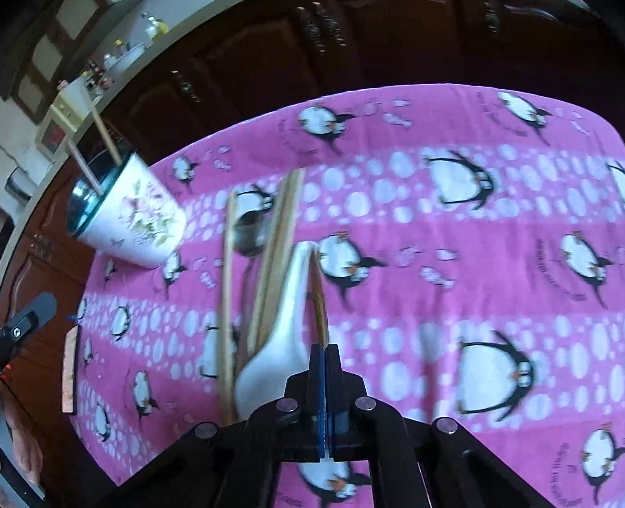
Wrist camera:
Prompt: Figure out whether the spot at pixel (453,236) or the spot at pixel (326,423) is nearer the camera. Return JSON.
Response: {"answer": "spot at pixel (326,423)"}

